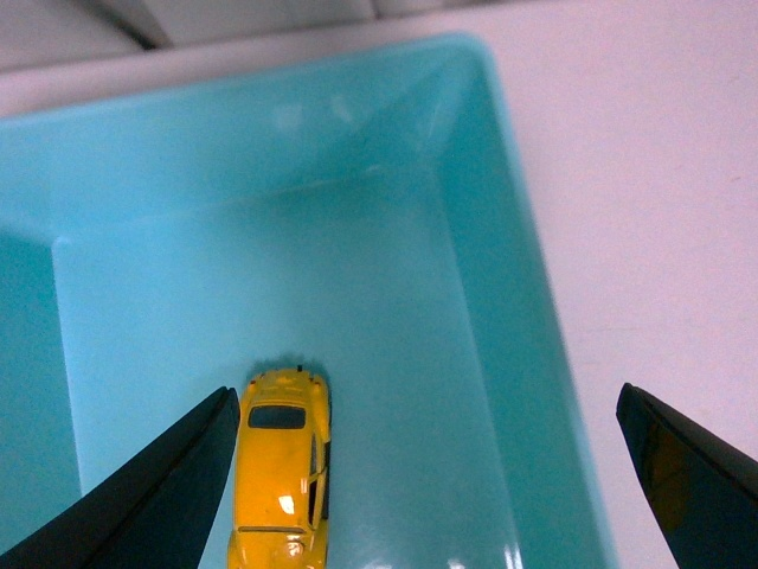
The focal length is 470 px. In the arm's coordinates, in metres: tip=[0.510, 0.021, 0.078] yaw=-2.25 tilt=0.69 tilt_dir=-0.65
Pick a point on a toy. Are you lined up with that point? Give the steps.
Toy: at (280, 530)
Going straight down, the gripper lands at: (396, 380)
Error right in the picture ≈ -0.050 m
Error up in the picture ≈ -0.064 m
Picture right, in the arm's axes = (cos(yaw), sin(yaw)) = (cos(-2.25), sin(-2.25)) = (-0.628, -0.778)
Picture up, in the arm's axes = (-sin(yaw), cos(yaw)) = (0.778, -0.628)
Move = error right × picture right + error up × picture up = -0.050 × (-0.628, -0.778) + (-0.064) × (0.778, -0.628) = (-0.018, 0.079) m
Target = tip + move = (0.510, 0.021) + (-0.018, 0.079) = (0.492, 0.100) m
Length of the move = √((-0.018)² + 0.079²) = 0.081 m
Lined up (within 0.02 m)? 0.081 ≥ 0.02, so no
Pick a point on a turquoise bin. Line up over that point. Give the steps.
Turquoise bin: at (325, 216)
Going straight down, the gripper lands at: (396, 380)
Error right in the picture ≈ -0.041 m
Error up in the picture ≈ 0.087 m
Picture right, in the arm's axes = (cos(yaw), sin(yaw)) = (cos(-2.25), sin(-2.25)) = (-0.628, -0.778)
Picture up, in the arm's axes = (-sin(yaw), cos(yaw)) = (0.778, -0.628)
Move = error right × picture right + error up × picture up = -0.041 × (-0.628, -0.778) + 0.087 × (0.778, -0.628) = (0.093, -0.023) m
Target = tip + move = (0.510, 0.021) + (0.093, -0.023) = (0.603, -0.002) m
Length of the move = √(0.093² + (-0.023)²) = 0.096 m
Lined up before moving (within 0.02 m)? 0.096 ≥ 0.02, so no
